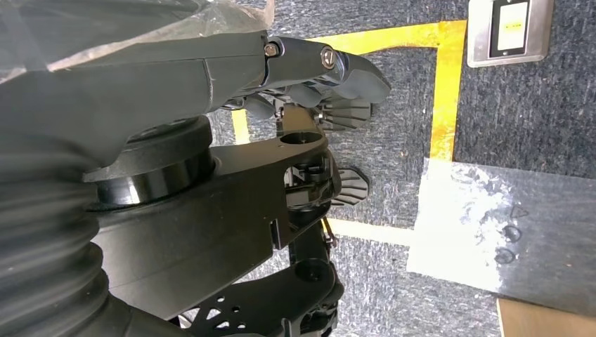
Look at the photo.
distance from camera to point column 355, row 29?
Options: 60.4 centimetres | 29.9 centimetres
60.4 centimetres
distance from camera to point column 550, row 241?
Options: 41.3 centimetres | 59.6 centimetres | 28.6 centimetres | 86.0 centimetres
59.6 centimetres
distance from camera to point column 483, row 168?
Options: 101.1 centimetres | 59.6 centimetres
59.6 centimetres
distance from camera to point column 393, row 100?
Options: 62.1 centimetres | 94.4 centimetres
62.1 centimetres
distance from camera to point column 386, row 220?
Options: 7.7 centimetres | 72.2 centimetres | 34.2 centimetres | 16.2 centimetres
72.2 centimetres
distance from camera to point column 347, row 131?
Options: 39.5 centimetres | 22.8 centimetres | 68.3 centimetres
68.3 centimetres
